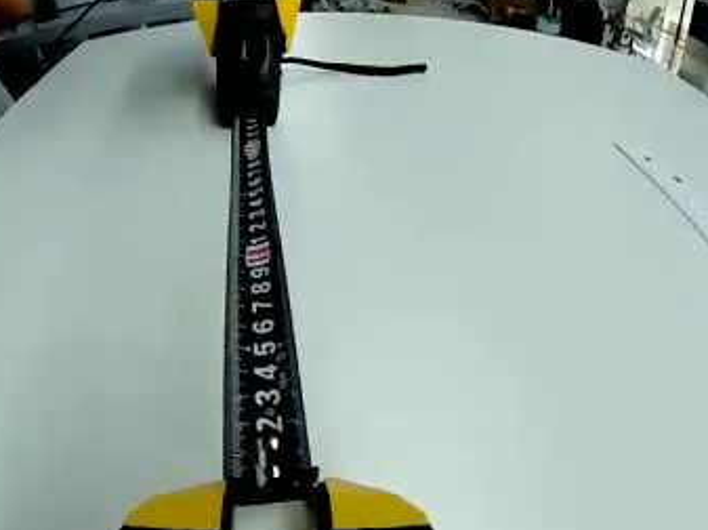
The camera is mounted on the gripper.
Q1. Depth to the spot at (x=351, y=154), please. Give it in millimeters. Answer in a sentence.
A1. The spot at (x=351, y=154) is at a depth of 272 millimeters.

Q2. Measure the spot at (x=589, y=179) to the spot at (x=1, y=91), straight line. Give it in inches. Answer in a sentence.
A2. Measured point to point, the spot at (x=589, y=179) and the spot at (x=1, y=91) are 22.2 inches apart.

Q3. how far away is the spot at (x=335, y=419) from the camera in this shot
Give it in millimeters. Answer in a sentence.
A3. The spot at (x=335, y=419) has a depth from the camera of 142 millimeters.

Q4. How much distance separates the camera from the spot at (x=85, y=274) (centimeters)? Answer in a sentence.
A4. The z-distance from the camera to the spot at (x=85, y=274) is 17.8 centimeters.

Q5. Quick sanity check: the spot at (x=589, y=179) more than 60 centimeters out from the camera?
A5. No

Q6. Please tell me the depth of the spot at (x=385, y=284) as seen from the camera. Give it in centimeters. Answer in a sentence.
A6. In camera coordinates, the spot at (x=385, y=284) has a depth of 19.0 centimeters.

